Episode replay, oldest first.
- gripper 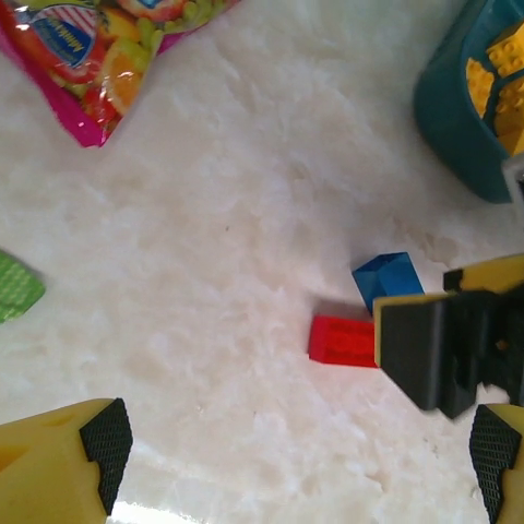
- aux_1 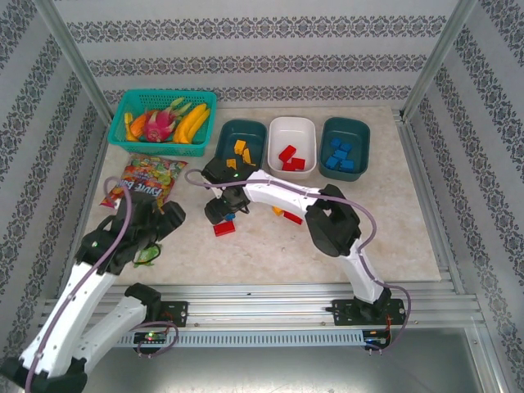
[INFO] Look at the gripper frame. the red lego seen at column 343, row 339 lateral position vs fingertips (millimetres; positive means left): -29
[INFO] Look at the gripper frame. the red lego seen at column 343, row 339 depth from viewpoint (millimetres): 294
